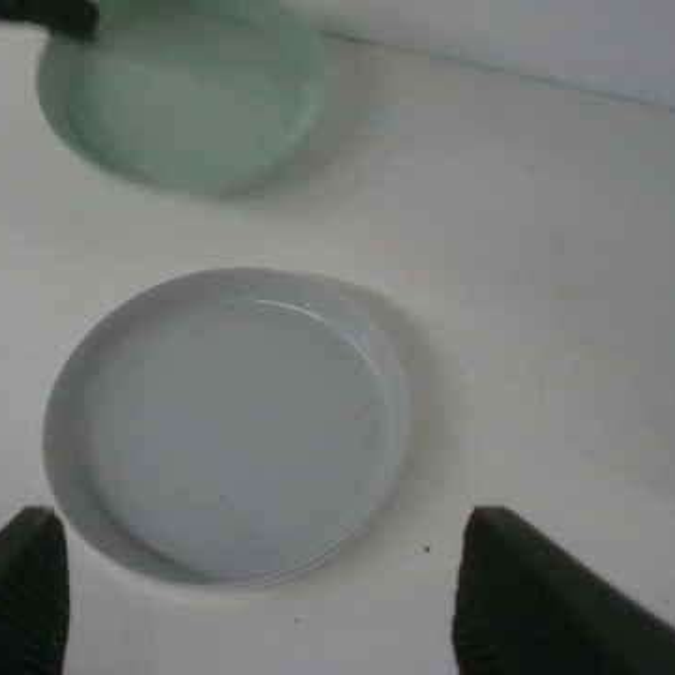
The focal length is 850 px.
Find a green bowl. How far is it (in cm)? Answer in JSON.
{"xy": [179, 100], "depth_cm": 57.3}
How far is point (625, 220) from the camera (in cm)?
50.3
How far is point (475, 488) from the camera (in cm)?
41.4
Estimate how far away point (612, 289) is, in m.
0.474
